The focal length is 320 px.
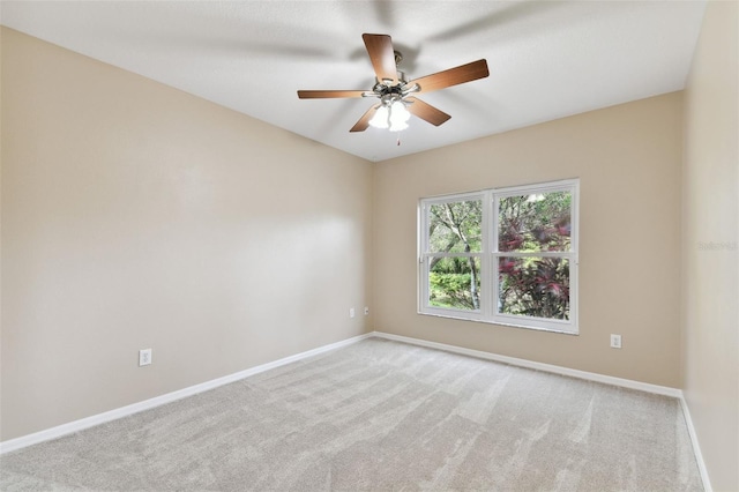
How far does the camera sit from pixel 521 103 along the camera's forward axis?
2855 millimetres

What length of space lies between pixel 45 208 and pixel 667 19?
394 centimetres

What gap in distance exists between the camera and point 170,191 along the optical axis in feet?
8.63

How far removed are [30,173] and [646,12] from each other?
12.4 feet

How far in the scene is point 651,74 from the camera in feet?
7.88

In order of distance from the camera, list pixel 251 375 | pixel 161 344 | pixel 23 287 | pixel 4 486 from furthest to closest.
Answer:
pixel 251 375 → pixel 161 344 → pixel 23 287 → pixel 4 486

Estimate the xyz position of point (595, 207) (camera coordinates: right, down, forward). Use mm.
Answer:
(2123, -364, 3016)

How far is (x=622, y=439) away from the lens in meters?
2.05

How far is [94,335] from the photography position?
2.23 metres

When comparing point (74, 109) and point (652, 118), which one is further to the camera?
point (652, 118)

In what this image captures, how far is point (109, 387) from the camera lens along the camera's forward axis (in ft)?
7.52

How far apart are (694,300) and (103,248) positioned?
405cm

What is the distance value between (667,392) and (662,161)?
1926 millimetres

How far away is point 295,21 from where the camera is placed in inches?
73.9

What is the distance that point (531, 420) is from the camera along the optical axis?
2281 millimetres

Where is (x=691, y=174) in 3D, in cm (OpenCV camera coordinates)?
(228, -50, 227)

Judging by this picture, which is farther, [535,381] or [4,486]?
[535,381]

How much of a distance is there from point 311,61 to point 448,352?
3.30m

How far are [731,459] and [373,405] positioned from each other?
192cm

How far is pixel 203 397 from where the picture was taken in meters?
2.65

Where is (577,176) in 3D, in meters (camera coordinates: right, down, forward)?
(2.02, -0.68, 3.11)

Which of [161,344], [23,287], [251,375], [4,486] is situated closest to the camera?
[4,486]

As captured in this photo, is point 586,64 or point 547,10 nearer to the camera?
point 547,10
